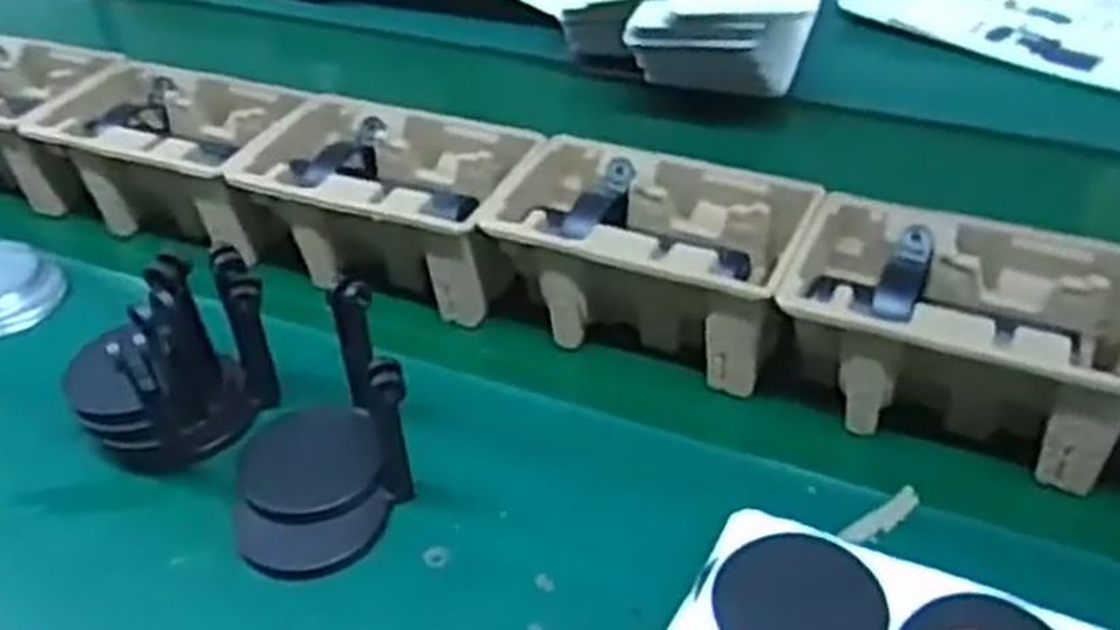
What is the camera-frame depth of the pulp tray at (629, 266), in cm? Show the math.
Edges: (481, 209), (774, 291)
Actual size across the view: about 23.1 cm
Size in the image = sqrt((774 - 481)^2 + (291 - 209)^2) = 304 px
Focal length: about 1050 px
Distance = focal length * actual size / size in the image = 1050 * 23.1 / 304 = 79.8 cm
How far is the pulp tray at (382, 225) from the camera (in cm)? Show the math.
Edges: (225, 179), (481, 234)
Actual size across the view: about 22.0 cm
Size in the image = sqrt((481 - 225)^2 + (234 - 179)^2) = 262 px
Distance = focal length * actual size / size in the image = 1050 * 22.0 / 262 = 88.2 cm
